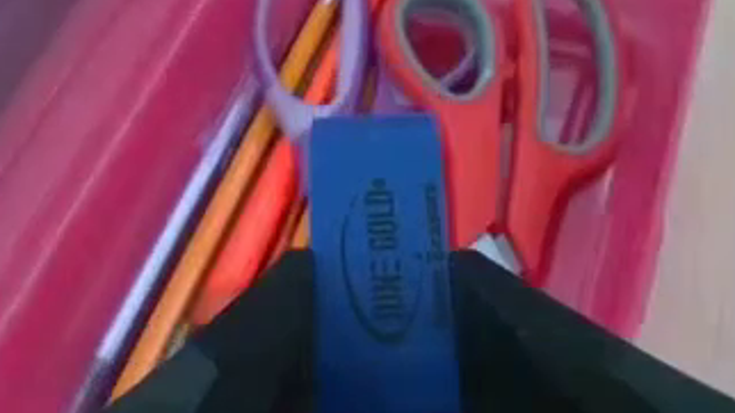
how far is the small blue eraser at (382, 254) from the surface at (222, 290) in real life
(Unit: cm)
Around 10.7 centimeters.
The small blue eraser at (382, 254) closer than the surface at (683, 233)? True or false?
True.
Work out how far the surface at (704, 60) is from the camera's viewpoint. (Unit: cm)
That's 23.4 centimeters.
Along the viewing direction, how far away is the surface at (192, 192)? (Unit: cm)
21.9 centimeters from the camera.
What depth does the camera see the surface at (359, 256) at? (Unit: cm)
Approximately 10.6 centimeters.
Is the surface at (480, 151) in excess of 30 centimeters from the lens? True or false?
False.
